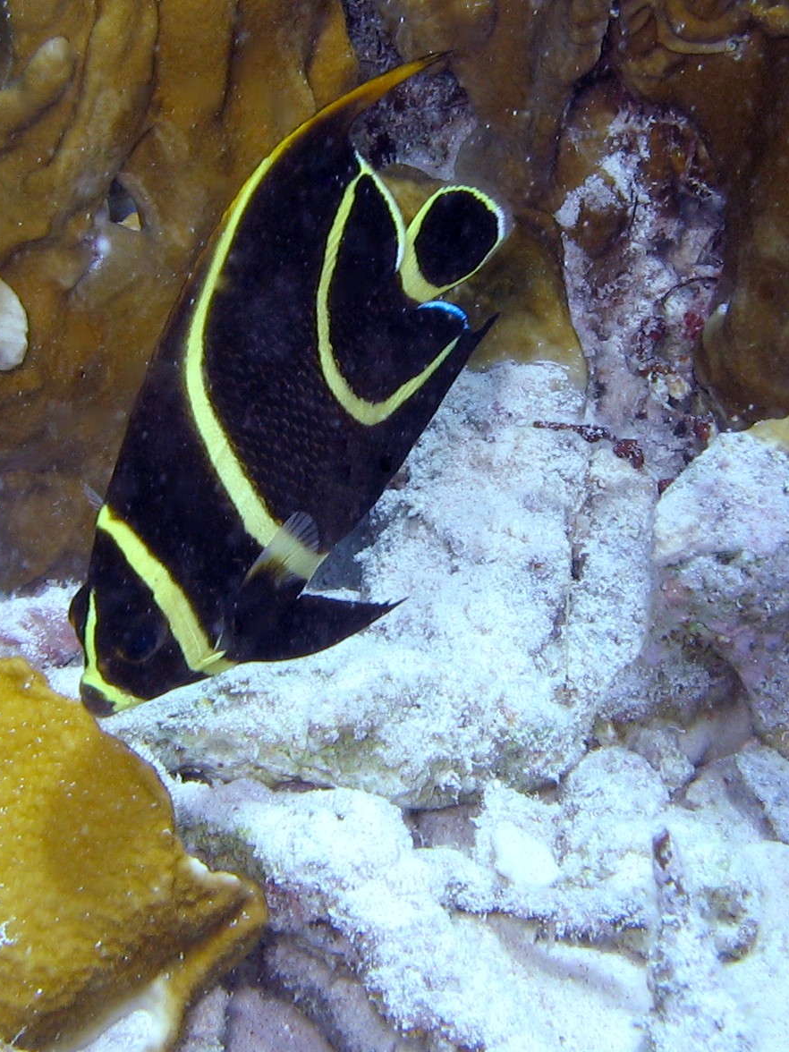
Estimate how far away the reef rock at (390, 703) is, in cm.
46.2
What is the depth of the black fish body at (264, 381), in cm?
38.8
